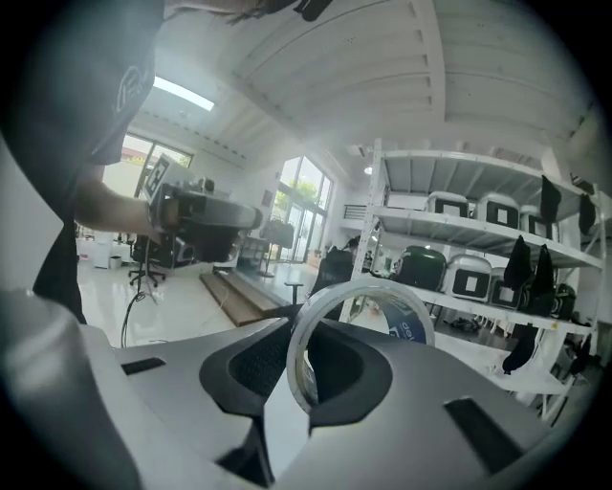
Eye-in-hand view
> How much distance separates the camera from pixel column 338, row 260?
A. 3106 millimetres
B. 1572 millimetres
B.
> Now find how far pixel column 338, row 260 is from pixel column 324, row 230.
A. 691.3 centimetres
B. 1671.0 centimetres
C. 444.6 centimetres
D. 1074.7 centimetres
C.
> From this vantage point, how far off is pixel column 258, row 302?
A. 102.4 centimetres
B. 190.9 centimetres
B.
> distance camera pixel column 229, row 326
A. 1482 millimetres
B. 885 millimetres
A.
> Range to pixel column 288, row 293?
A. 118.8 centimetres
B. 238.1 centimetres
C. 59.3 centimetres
B.
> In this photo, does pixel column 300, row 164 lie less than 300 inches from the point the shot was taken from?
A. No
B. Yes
B.
